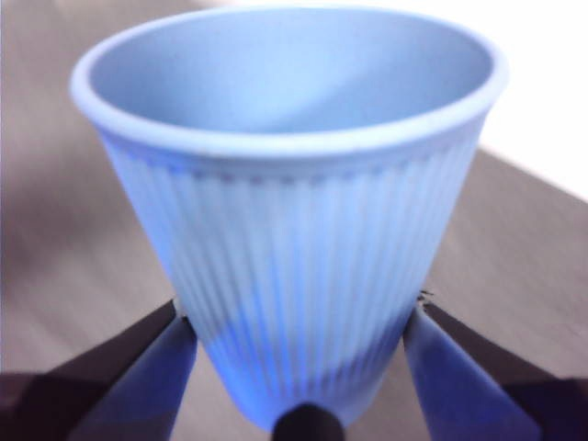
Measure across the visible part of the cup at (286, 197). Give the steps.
Actual size ≈ 6.6 cm
Edges: (83, 113), (432, 257)
Apparent size = sqrt((432 - 83)^2 + (257 - 113)^2) = 378 px
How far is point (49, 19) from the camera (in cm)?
60.6
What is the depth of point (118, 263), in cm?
39.6
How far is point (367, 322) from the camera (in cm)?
8.4
